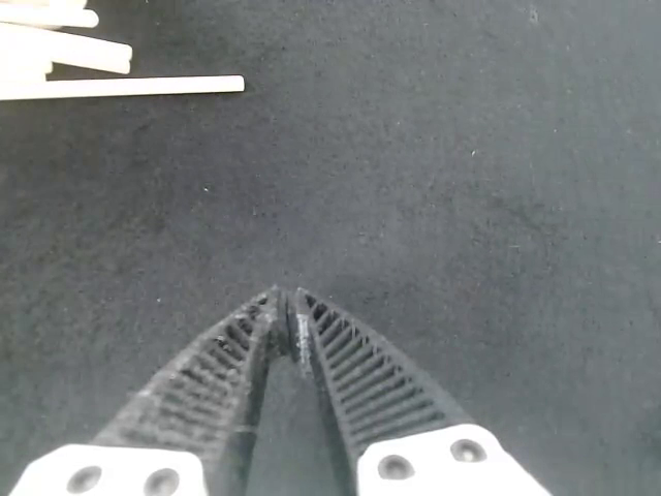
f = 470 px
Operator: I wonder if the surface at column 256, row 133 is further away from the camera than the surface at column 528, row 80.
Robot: Nope.
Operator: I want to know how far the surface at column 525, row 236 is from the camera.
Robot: Its depth is about 0.199 m.
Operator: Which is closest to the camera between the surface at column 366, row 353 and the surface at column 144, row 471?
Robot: The surface at column 144, row 471 sits closer.
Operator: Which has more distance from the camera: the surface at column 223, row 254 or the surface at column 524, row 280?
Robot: The surface at column 524, row 280 sits farther back.
